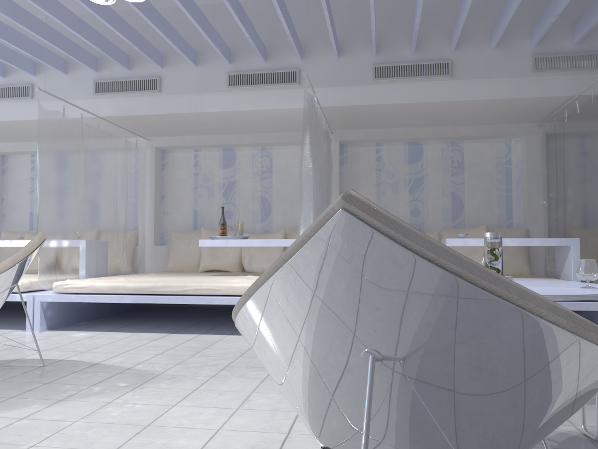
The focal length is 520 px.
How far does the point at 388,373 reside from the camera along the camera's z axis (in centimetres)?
94

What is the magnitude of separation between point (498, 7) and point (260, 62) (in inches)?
87.7

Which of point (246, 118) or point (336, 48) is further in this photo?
point (246, 118)

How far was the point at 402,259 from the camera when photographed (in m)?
0.82

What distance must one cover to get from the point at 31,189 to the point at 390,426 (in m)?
6.76

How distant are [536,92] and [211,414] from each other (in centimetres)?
400

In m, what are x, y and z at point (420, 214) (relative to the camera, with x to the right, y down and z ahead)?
(1.38, -0.12, 5.87)

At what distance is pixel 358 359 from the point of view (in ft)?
3.13

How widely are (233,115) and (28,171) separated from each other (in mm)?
3217

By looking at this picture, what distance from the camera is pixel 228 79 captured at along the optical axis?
502cm

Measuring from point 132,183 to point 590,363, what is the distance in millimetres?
5466

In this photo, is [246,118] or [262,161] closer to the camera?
[246,118]

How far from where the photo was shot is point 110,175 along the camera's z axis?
5.32 metres

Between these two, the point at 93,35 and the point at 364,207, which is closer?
the point at 364,207

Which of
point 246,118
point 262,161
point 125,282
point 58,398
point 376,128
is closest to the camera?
point 58,398

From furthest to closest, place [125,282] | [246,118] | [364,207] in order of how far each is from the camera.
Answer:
[246,118]
[125,282]
[364,207]

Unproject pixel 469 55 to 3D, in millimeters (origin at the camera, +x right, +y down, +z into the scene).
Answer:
(1543, -1532, 4693)

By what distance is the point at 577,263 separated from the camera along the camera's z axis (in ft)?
14.0

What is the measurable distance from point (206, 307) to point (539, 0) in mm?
4535

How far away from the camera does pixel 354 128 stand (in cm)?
578

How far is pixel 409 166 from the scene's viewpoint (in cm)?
591

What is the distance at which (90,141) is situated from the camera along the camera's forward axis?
496cm

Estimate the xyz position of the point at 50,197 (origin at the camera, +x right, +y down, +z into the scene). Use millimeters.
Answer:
(-2093, -229, 4362)
